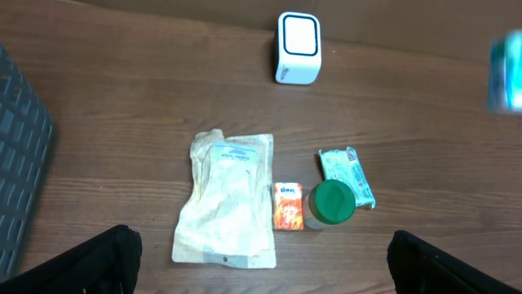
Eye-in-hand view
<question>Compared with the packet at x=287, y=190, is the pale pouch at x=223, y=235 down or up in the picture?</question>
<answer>Down.</answer>
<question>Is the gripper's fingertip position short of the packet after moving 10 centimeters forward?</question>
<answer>Yep.</answer>
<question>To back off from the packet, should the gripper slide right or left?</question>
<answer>Left.</answer>
